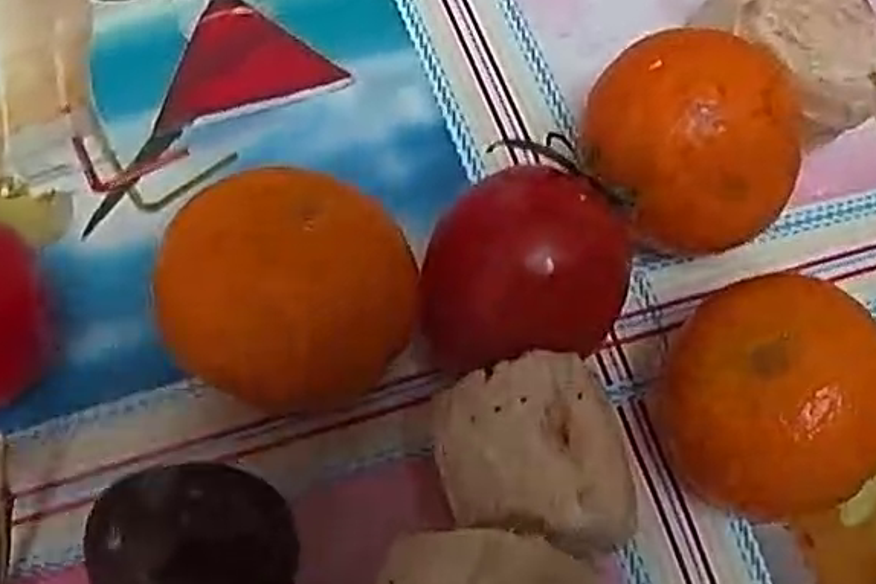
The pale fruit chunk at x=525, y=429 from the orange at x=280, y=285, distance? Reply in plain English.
Straight-line distance, the pale fruit chunk at x=525, y=429 to the orange at x=280, y=285: 3.5cm.
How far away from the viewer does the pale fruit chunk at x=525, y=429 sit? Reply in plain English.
Relative to the camera, the pale fruit chunk at x=525, y=429 sits at a depth of 11.5cm.
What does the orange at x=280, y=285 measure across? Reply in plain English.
Side to side, the width of the orange at x=280, y=285 is about 3.5cm.
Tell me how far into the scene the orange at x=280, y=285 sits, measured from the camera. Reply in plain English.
The distance from the camera to the orange at x=280, y=285 is 11.4cm.
